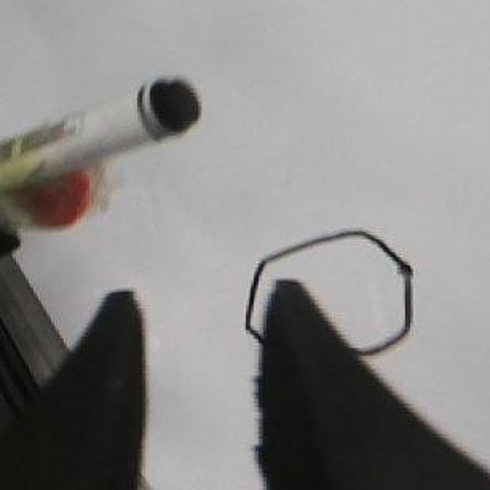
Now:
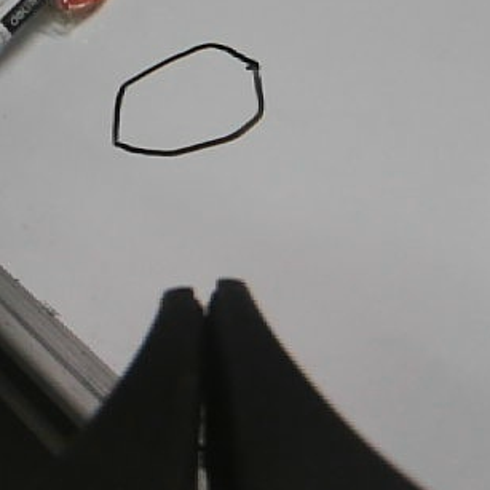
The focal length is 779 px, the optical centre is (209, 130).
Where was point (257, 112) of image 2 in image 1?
[404, 328]
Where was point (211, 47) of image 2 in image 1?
[362, 236]
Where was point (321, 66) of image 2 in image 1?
[483, 288]
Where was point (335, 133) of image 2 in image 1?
[489, 380]
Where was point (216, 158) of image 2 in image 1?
hidden
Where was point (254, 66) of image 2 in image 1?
[406, 270]
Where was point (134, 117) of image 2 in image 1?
hidden
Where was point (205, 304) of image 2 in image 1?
on the gripper
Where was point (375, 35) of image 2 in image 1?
out of view
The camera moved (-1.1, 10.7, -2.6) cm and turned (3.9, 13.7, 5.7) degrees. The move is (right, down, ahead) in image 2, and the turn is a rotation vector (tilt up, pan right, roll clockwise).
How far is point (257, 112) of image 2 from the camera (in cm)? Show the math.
Match in image 1: (404, 328)
Lens distortion: small
Without the rotation = (404, 328) rotated by (-3.9, -13.7, -5.7) degrees = (237, 367)
Shift in y = 367 - 112 = 255 px
Pixels from centre = 367 - 130 = 237 px
Depth = (focal length * move down - pixels from centre * move ahead) / shift = (779 * 10.7 - 237 * (-2.6)) / 255 = (8335.3 - (-616.2)) / 255 = 8951.5 / 255 = 35.1 cm
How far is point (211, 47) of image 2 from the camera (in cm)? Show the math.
Match in image 1: (362, 236)
Lens distortion: small
Without the rotation = (362, 236) rotated by (-3.9, -13.7, -5.7) degrees = (187, 282)
Shift in y = 282 - 47 = 235 px
Pixels from centre = 282 - 130 = 152 px
Depth = (focal length * move down - pixels from centre * move ahead) / shift = (779 * 10.7 - 152 * (-2.6)) / 235 = (8335.3 - (-395.2)) / 235 = 8730.5 / 235 = 37.2 cm
